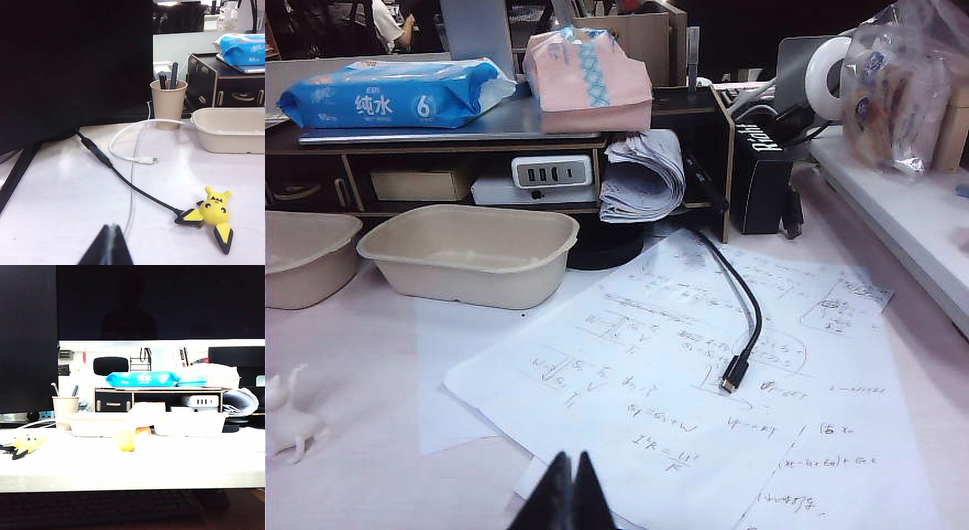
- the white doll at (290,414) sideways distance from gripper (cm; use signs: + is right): -19.5
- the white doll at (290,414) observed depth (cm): 30.2
